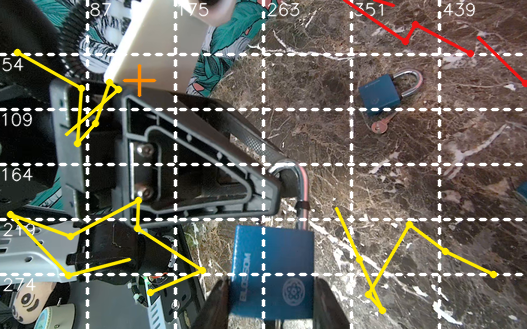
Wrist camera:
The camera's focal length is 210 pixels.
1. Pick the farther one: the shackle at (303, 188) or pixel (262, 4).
When the shackle at (303, 188) and pixel (262, 4) are compared by camera distance, the farther is pixel (262, 4).
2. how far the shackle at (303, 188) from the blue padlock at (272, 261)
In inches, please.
Measured in 3D, the distance from the shackle at (303, 188) to the blue padlock at (272, 261) is 1.4 inches.
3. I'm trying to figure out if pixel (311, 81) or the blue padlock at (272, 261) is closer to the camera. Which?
In this photo, of pixel (311, 81) and the blue padlock at (272, 261), the one closer to the camera is the blue padlock at (272, 261).
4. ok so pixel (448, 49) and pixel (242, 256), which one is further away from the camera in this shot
Of the two, pixel (448, 49) and pixel (242, 256), the farther is pixel (448, 49).
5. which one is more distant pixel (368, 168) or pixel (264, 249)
As for pixel (368, 168) and pixel (264, 249), the farther away is pixel (368, 168).
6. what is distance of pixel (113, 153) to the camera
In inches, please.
In camera coordinates, pixel (113, 153) has a depth of 4.1 inches.
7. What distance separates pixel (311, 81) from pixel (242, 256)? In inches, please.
A string stretched from pixel (311, 81) to pixel (242, 256) would measure 13.2 inches.
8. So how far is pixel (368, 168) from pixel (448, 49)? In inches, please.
The Euclidean distance from pixel (368, 168) to pixel (448, 49) measures 6.7 inches.
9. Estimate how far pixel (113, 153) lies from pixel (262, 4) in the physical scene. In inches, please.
The straight-line distance between pixel (262, 4) and pixel (113, 153) is 22.8 inches.
